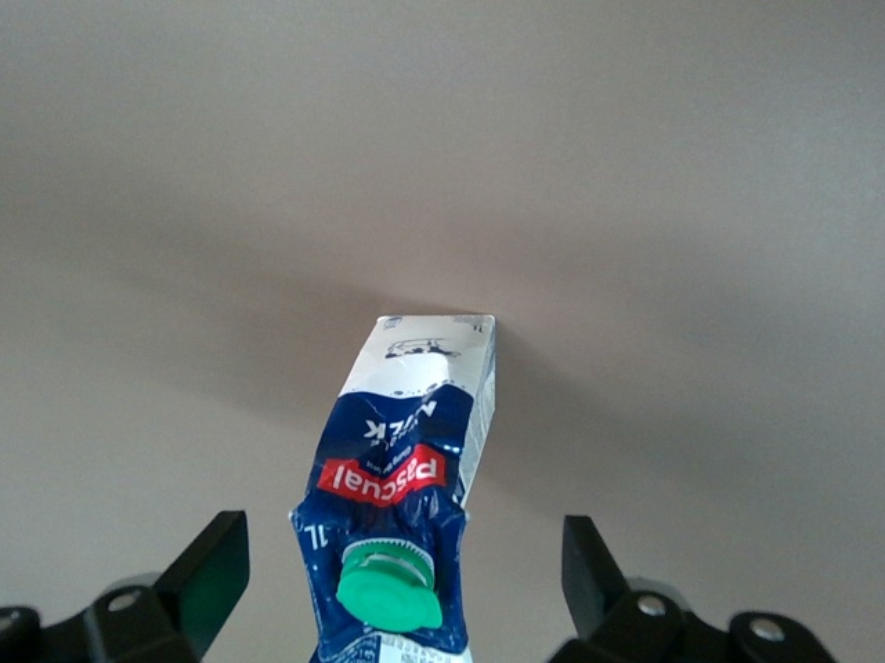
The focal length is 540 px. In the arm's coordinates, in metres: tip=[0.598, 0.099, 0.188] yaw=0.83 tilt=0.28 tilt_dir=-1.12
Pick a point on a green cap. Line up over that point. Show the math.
Green cap: pixel (385, 586)
Going straight down, the gripper lands at: (417, 495)
Offset right in the image ≈ -0.007 m
Offset up in the image ≈ -0.017 m
Image right, in the arm's axes = (cos(yaw), sin(yaw)) = (cos(0.83), sin(0.83)) = (0.675, 0.738)
Image up, in the arm's axes = (-sin(yaw), cos(yaw)) = (-0.738, 0.675)
Move = offset right × image right + offset up × image up = -0.007 × (0.675, 0.738) + (-0.017) × (-0.738, 0.675) = (0.008, -0.017) m
New position = tip + move = (0.598, 0.099) + (0.008, -0.017) = (0.606, 0.082) m
Length of the move = √(0.008² + (-0.017)²) = 0.019 m
Lined up to begin with (within 0.02 m)? 0.019 < 0.02, so yes
